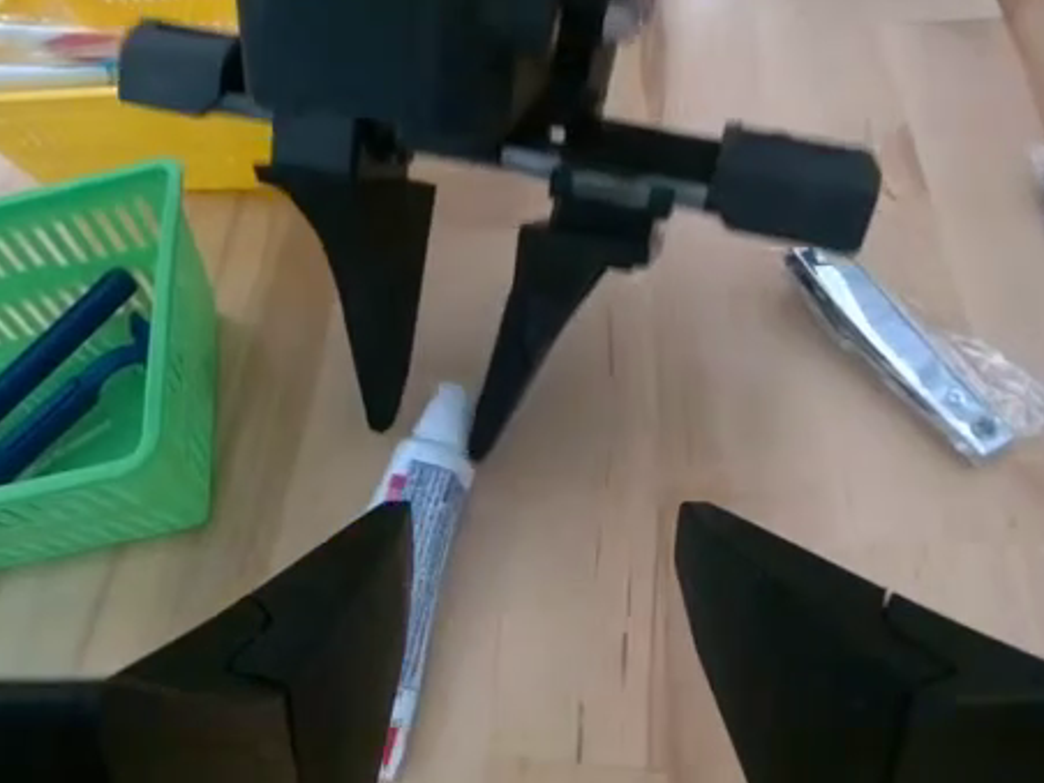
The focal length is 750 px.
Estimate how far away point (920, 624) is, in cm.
6.7
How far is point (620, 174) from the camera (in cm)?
16.6
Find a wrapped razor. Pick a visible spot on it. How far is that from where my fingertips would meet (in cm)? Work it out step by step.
Where the fingertips would meet: at (551, 542), depth ~ 11.0 cm
Wrapped razor: at (904, 347), depth ~ 21.2 cm
Forward = object depth - fingertip depth = 21.2 - 11.0 = 10.2 cm
Right of the fingertips ~ 11.0 cm
Down from the fingertips ~ -3.7 cm
Straight-line distance = sqrt(forward**2 + right**2 + down**2) = sqrt(10.2**2 + 11.0**2 + (-3.7)**2) = 15.5 cm
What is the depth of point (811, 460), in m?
0.208
